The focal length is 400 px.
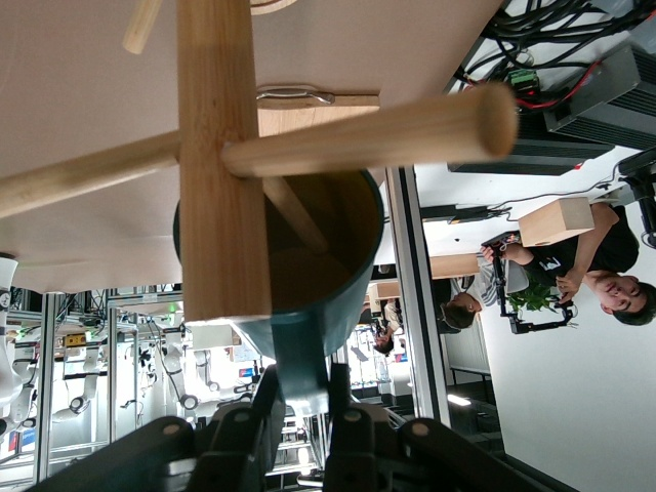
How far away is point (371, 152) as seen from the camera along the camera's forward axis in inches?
2.67

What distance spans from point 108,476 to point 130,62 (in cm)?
43.1

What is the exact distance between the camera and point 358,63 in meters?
0.452

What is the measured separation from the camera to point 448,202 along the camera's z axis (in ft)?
3.359

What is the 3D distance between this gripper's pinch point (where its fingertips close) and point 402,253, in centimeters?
47.2

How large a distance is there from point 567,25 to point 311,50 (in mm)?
270

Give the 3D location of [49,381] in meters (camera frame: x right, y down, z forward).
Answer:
(-1.271, 0.593, 1.777)

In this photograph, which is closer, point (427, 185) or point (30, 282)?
point (427, 185)

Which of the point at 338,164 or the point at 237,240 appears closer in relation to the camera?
the point at 338,164

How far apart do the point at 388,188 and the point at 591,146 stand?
0.327 metres

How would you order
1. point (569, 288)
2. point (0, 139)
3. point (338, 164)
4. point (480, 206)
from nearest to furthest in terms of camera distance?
point (338, 164), point (0, 139), point (480, 206), point (569, 288)

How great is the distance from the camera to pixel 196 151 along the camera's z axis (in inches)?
4.34

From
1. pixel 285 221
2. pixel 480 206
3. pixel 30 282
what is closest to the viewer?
pixel 285 221

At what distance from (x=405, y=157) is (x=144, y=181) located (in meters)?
0.725

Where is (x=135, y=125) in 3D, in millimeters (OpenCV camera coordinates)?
(-259, -165, 522)

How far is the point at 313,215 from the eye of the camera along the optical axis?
5.20 inches

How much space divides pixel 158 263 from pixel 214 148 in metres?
1.332

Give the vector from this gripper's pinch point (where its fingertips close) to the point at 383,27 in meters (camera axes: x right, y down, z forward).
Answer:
(0.064, -0.289, 0.237)

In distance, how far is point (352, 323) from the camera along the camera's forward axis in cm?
14.0

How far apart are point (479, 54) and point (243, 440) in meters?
0.503

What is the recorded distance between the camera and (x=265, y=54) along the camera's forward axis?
0.420 m

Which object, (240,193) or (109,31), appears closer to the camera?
(240,193)

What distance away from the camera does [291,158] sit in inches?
3.38

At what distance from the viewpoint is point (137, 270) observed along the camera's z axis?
4.514 ft

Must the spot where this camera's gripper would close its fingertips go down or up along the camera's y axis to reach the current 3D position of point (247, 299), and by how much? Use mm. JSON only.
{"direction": "up", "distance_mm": 49}

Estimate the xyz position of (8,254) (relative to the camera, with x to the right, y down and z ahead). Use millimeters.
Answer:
(-839, 11, 1024)

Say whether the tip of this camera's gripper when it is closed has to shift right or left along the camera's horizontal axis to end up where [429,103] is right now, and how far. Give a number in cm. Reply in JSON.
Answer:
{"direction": "right", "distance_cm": 2.5}
